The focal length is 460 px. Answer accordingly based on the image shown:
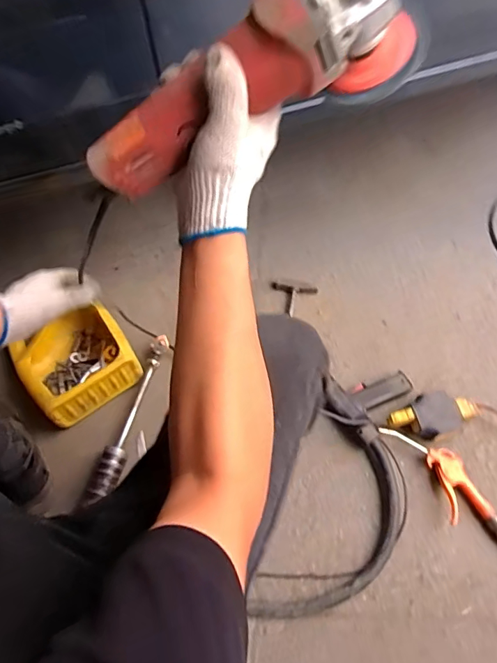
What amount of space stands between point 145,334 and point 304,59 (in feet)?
2.411

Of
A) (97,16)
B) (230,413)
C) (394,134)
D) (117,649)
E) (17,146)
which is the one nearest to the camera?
(117,649)

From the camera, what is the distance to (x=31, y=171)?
2.414ft

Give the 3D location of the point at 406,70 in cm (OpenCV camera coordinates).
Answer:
(12.6, -20.8, 37.4)

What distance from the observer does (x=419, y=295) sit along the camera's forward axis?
106.2cm

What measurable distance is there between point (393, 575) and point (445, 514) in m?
0.135

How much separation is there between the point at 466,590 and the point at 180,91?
826 mm

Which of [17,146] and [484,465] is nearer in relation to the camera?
[17,146]

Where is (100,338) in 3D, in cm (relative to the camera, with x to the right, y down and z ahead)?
(-32.8, 1.7, 100.8)

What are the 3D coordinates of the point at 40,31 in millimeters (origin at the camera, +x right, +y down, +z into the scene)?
(-261, -374, 576)

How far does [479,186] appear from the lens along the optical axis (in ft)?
3.873

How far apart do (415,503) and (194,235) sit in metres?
0.678

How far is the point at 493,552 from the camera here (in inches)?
30.82

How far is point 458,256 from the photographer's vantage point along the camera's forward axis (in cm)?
110.6

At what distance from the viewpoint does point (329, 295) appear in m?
1.055

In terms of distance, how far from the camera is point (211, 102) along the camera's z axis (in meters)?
0.333

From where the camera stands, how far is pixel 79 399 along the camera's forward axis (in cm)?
86.3

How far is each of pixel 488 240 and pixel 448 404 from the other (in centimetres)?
49.1

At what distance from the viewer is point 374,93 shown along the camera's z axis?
0.382 metres

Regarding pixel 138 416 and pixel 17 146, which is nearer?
pixel 17 146

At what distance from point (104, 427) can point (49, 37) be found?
0.653 meters

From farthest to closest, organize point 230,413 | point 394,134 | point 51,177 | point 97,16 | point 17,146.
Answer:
point 394,134, point 51,177, point 17,146, point 97,16, point 230,413

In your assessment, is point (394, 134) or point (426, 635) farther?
point (394, 134)
